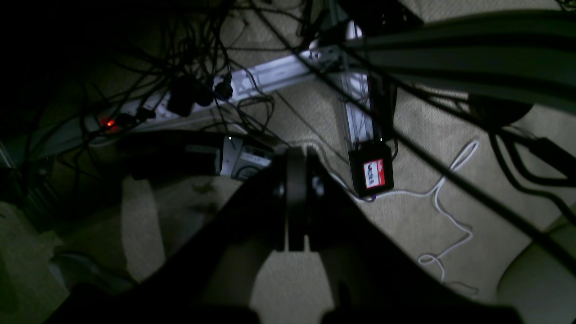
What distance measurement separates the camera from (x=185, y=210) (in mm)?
686

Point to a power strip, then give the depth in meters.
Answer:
[242,86], 0.525 meters

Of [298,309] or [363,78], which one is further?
[298,309]

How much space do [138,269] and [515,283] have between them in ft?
4.654

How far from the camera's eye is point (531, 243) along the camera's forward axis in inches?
38.84

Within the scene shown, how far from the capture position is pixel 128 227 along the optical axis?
68.6 cm

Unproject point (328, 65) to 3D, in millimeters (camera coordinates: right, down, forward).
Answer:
(78, -219, 538)

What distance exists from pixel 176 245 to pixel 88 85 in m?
0.470

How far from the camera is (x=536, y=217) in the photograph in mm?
920

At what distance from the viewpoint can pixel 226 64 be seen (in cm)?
53.4

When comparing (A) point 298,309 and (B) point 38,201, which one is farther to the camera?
(A) point 298,309

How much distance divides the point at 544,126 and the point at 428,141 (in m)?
0.419

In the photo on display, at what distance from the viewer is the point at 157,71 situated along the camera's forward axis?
52.6 centimetres

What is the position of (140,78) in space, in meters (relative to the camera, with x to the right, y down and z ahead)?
(-0.332, -0.187, 0.530)

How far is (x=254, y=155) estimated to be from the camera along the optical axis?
24.63 inches

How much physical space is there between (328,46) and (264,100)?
0.194 metres

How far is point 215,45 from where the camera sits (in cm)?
52.5
